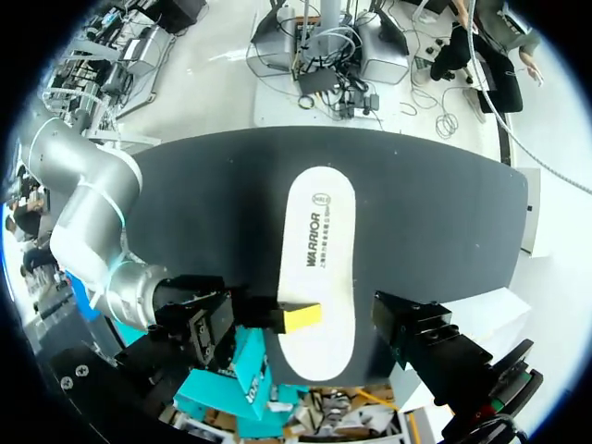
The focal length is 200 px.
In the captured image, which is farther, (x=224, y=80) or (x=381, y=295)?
(x=224, y=80)

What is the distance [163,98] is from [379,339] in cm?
188.3

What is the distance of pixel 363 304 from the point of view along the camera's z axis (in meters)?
0.375

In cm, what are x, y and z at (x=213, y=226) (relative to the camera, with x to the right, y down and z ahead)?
(-17.7, -0.3, 36.4)

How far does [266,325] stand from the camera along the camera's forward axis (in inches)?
6.76

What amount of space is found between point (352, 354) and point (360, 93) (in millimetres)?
1096

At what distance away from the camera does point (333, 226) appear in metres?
0.182

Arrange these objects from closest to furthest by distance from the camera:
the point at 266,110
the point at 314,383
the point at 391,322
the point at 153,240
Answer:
the point at 391,322 → the point at 153,240 → the point at 314,383 → the point at 266,110

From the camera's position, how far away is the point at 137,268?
181mm

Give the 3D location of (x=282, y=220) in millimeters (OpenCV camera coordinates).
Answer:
(-34, -13, 349)

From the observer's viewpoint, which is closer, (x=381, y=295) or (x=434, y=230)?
(x=381, y=295)

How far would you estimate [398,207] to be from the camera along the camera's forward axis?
32.5 centimetres

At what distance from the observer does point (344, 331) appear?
185 millimetres

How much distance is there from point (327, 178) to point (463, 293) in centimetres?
47.6

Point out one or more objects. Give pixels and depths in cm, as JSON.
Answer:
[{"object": "insole", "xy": [319, 250], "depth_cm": 18.4}]

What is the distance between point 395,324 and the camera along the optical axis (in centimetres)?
7.4

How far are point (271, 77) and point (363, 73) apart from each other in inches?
19.60

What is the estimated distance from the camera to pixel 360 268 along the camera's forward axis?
357 millimetres
